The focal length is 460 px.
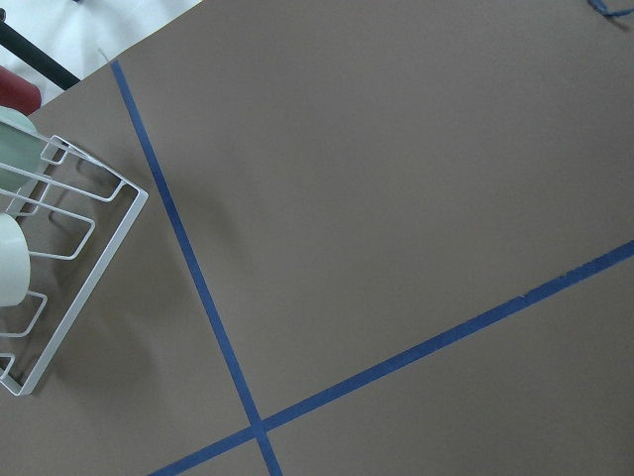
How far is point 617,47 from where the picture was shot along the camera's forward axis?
0.358 metres

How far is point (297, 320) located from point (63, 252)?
252 millimetres

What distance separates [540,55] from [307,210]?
22.8 cm

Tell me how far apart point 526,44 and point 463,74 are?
0.180 ft

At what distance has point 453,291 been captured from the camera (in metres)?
0.359

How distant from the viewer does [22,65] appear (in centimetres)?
64.9

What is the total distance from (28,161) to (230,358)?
23.6 cm

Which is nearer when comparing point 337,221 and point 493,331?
point 493,331

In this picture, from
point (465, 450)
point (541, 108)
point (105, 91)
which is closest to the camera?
point (465, 450)

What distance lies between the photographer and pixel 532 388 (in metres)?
0.333

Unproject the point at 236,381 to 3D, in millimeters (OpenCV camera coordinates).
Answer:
(-69, 119, 391)

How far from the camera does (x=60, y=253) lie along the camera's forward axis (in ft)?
1.501

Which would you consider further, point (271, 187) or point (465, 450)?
point (271, 187)

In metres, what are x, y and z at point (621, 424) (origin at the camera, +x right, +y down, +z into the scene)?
(0.210, 0.127, 0.315)

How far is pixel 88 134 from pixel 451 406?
1.410ft

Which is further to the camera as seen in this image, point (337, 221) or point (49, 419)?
point (49, 419)

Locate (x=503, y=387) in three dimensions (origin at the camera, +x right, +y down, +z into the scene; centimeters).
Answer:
(13.7, 10.8, 33.8)

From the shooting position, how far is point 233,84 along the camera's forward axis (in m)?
0.442

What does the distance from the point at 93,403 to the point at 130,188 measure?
0.202 m

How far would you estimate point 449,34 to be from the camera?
395 mm

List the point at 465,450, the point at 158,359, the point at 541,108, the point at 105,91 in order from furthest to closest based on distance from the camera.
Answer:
the point at 105,91, the point at 158,359, the point at 541,108, the point at 465,450

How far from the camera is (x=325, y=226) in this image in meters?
0.394

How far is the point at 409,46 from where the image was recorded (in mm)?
403
